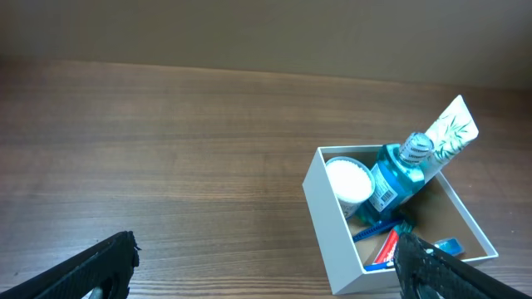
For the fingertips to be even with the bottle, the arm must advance 24.7 centimetres.
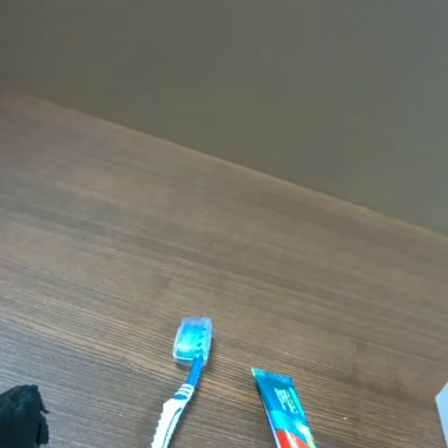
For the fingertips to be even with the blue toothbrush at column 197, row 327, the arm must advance 18.8 centimetres.
